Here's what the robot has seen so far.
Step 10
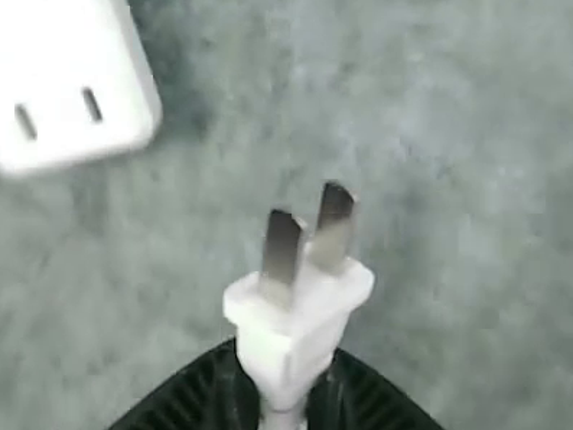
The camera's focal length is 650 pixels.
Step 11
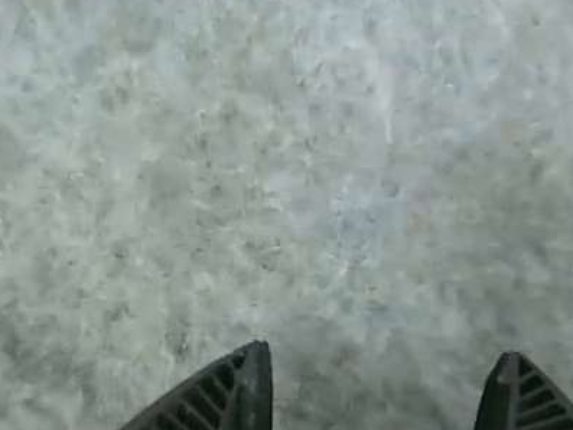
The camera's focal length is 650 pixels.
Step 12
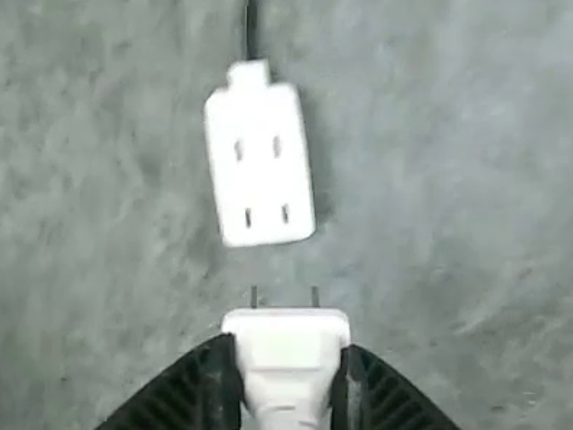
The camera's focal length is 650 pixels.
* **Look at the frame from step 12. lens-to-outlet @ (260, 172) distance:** 0.207 m.
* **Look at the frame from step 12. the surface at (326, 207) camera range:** 0.233 m.
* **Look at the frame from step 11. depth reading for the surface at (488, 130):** 0.186 m.
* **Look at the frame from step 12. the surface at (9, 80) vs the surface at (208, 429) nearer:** The surface at (208, 429).
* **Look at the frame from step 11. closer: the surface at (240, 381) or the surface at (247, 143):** The surface at (240, 381).
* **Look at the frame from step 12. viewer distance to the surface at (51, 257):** 0.234 m.
